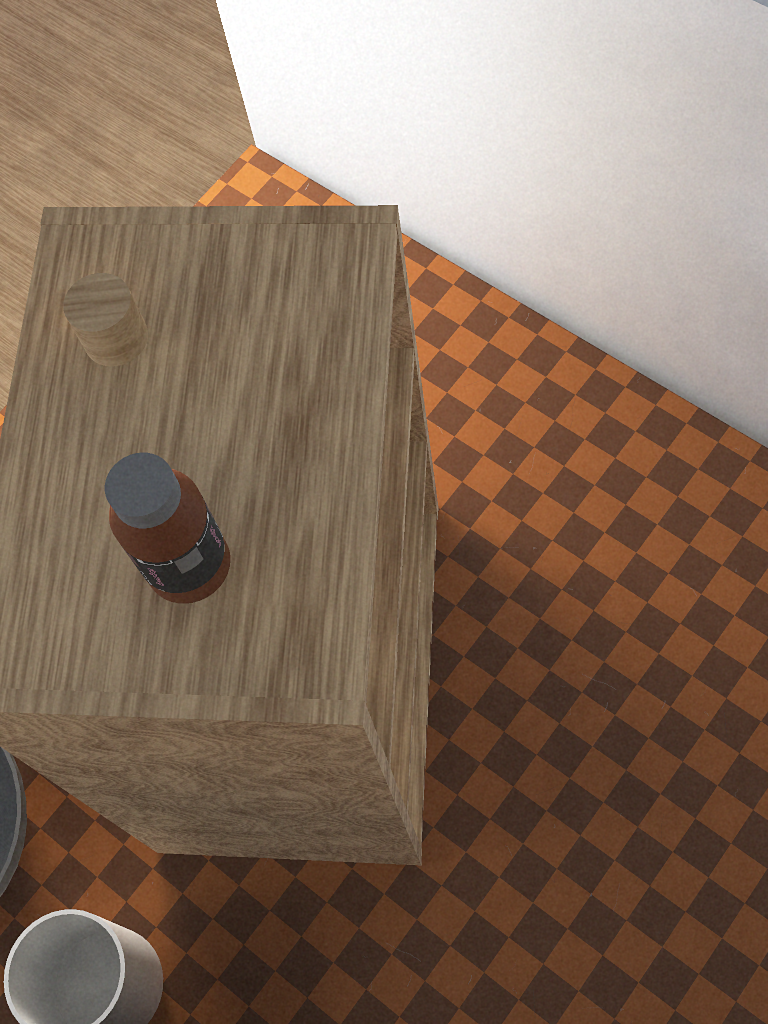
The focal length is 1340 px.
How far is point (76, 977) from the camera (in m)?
0.97
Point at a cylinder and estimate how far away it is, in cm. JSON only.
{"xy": [106, 319], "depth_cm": 67.3}
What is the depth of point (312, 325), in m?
0.70
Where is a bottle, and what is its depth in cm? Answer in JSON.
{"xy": [166, 528], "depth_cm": 58.0}
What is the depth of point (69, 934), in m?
0.95
